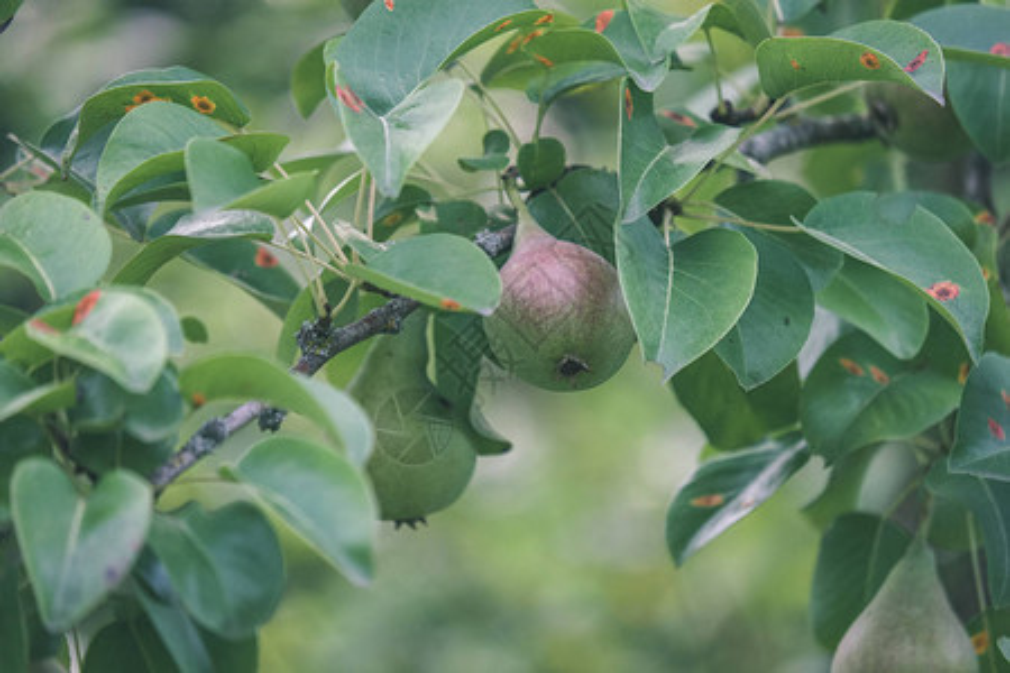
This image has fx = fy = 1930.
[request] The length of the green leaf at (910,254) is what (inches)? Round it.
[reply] I'd say 3 in.
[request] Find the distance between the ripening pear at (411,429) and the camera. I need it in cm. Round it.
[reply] Maybe 74 cm.
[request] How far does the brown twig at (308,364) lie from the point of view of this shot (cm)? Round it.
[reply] I'd say 65 cm.
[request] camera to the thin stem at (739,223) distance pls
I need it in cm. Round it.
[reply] The depth is 73 cm.
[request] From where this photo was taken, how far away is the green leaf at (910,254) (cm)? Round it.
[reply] It's about 69 cm away.
